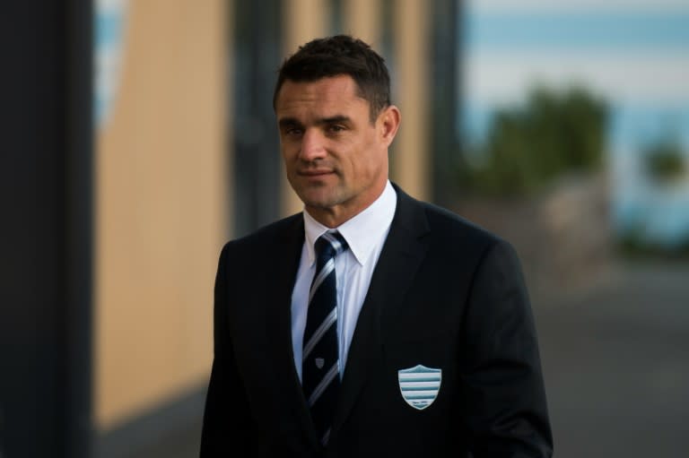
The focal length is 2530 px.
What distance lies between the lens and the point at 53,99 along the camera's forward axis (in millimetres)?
9070

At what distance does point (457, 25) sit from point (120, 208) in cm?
1787

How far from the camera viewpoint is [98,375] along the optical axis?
36.5 ft

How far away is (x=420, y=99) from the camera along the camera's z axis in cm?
2617

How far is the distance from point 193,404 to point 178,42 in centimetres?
196

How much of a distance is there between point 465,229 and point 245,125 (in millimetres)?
11553

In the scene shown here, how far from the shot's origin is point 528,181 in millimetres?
26672

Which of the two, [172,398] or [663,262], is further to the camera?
[663,262]

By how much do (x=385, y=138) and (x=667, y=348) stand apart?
15.4 metres

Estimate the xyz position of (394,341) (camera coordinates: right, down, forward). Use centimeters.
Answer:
(8, 17, 386)

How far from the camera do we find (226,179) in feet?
48.6

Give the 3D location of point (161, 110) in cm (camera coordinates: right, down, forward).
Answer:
(-91, -59, 1266)

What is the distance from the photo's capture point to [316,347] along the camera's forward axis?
12.9 ft

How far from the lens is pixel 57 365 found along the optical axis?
30.0ft

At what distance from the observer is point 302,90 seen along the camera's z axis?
3.77m

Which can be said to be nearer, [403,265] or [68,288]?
[403,265]

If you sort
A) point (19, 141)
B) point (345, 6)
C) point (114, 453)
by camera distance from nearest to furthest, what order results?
1. point (19, 141)
2. point (114, 453)
3. point (345, 6)

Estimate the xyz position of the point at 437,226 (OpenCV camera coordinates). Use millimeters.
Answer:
(150, -4, 4102)

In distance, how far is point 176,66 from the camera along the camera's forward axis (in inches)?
515

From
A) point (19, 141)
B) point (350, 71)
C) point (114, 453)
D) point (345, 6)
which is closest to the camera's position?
point (350, 71)

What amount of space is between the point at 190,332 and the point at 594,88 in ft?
59.6

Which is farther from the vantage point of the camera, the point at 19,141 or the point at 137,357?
the point at 137,357

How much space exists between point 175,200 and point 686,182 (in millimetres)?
24632
